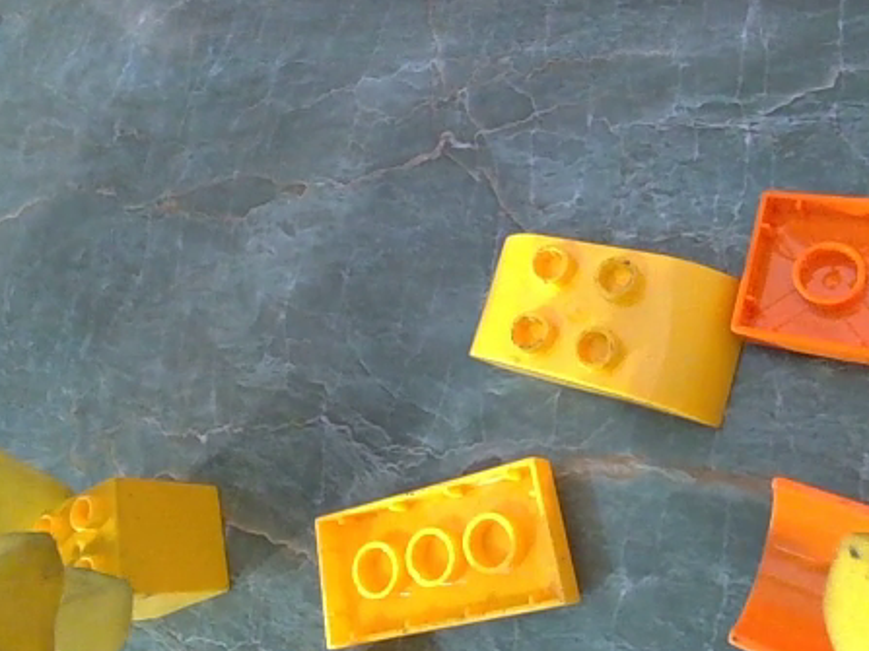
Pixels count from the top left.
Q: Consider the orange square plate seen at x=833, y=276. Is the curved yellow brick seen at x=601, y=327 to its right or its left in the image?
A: left
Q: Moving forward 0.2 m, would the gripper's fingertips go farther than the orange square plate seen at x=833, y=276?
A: yes
